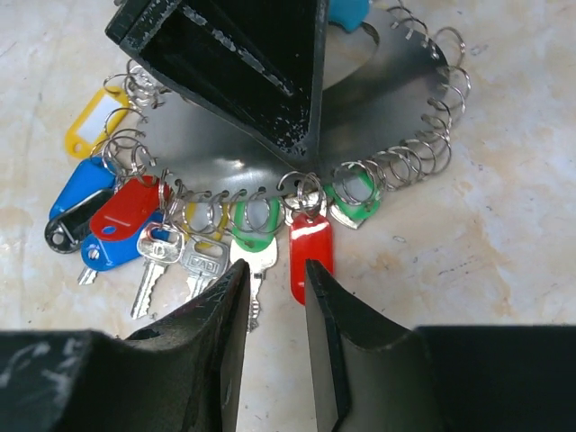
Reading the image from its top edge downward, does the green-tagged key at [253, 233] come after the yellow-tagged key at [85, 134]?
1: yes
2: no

1

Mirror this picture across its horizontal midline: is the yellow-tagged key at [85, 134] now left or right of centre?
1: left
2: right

1

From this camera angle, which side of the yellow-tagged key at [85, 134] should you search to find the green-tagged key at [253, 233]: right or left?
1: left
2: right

2

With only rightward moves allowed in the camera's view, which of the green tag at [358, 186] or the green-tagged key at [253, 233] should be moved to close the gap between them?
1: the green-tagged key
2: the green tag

1

